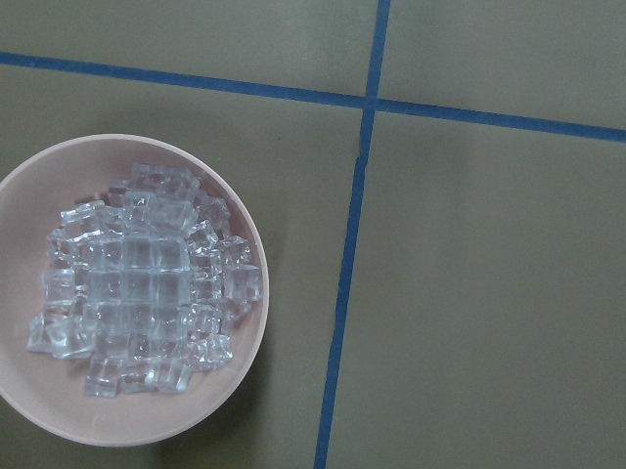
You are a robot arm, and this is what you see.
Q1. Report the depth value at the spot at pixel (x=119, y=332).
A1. 13.0 inches

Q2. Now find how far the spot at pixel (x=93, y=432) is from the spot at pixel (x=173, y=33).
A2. 12.4 inches

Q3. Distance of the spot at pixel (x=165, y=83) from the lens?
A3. 15.1 inches

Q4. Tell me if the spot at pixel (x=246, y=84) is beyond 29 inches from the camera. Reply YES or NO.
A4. NO

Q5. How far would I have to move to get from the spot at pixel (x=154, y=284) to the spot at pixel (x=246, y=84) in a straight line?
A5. 7.2 inches

